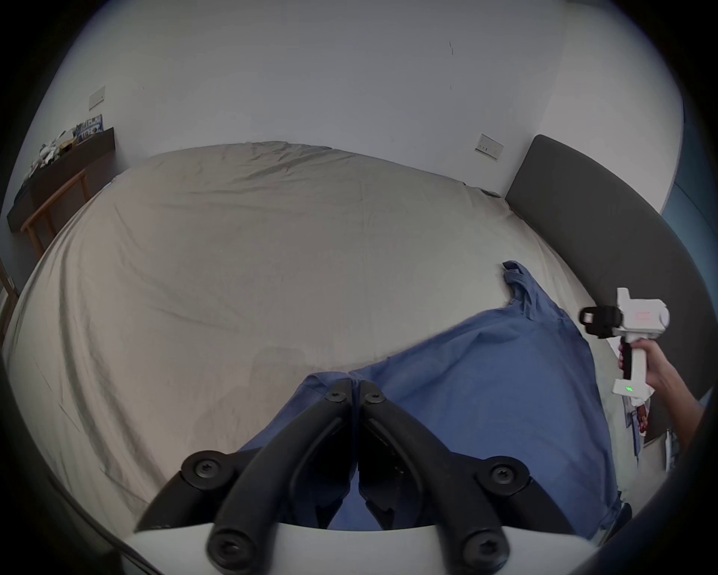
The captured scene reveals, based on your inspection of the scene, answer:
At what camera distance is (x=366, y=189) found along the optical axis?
527 millimetres

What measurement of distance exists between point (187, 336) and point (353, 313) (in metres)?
0.190

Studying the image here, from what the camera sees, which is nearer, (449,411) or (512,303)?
(449,411)

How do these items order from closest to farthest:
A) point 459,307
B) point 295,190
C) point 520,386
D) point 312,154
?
point 520,386 → point 459,307 → point 295,190 → point 312,154

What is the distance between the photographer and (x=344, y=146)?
0.792m

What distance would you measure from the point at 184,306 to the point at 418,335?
0.921 ft

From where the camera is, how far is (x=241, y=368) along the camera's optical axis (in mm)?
171

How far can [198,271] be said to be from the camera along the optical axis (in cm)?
23.0

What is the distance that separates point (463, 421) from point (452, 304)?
0.564ft

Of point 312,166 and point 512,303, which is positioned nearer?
point 512,303

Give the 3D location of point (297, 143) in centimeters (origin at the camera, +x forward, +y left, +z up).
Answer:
(74.7, 26.5, 62.1)

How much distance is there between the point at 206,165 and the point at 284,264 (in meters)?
0.561

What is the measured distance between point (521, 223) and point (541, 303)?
713 millimetres

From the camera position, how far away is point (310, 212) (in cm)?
37.9

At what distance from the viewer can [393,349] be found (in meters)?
0.226

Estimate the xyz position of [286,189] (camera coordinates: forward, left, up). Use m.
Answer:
(0.433, 0.165, 0.225)

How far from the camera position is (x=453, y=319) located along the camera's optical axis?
0.909 ft

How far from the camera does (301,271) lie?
273 mm

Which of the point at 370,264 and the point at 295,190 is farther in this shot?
the point at 295,190

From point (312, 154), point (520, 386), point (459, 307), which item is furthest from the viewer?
point (312, 154)

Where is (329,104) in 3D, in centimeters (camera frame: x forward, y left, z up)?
(64.2, 12.1, 74.2)

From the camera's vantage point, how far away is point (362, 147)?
0.805 meters

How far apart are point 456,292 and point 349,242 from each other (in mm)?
193
